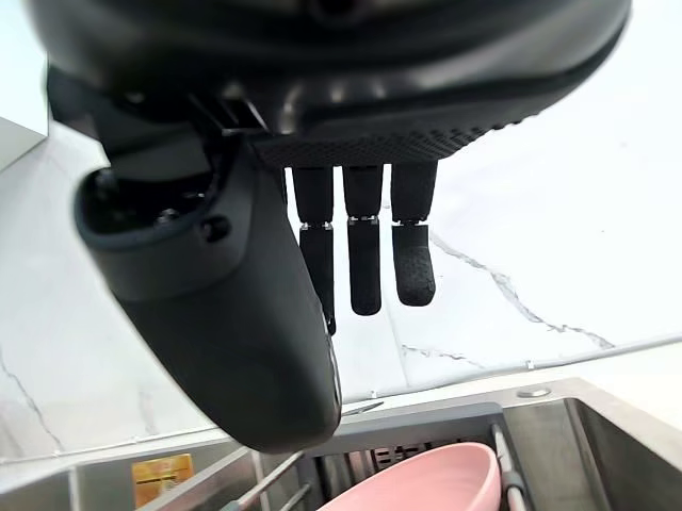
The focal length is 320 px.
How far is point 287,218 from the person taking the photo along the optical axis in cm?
6.4

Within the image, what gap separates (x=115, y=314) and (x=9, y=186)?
1.679ft

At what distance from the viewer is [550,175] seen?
0.44 meters

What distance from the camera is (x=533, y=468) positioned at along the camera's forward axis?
259mm

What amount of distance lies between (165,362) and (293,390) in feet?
0.08

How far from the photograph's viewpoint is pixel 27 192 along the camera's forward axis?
0.78m

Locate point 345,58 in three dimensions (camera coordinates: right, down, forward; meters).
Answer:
(0.000, -0.027, 0.042)

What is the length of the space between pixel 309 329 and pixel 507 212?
453mm

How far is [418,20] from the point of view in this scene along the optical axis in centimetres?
3.9

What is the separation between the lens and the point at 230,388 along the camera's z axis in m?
0.07

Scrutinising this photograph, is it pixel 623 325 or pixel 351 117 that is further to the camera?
pixel 623 325

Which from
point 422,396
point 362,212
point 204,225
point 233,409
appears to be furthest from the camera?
point 422,396

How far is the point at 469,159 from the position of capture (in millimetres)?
477

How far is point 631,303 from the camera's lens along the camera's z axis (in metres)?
0.38

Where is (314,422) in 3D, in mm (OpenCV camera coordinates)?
(-8, 38, 77)

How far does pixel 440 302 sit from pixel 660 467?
0.32 meters

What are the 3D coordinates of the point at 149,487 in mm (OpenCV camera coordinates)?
(-280, 318, 452)

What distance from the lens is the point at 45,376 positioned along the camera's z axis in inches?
29.01

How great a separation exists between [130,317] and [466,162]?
501 mm

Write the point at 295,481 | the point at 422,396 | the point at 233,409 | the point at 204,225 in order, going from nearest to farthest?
the point at 204,225, the point at 233,409, the point at 295,481, the point at 422,396

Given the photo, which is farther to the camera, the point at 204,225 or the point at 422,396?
the point at 422,396

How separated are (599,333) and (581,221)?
142 millimetres

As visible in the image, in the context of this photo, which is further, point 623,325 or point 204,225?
point 623,325
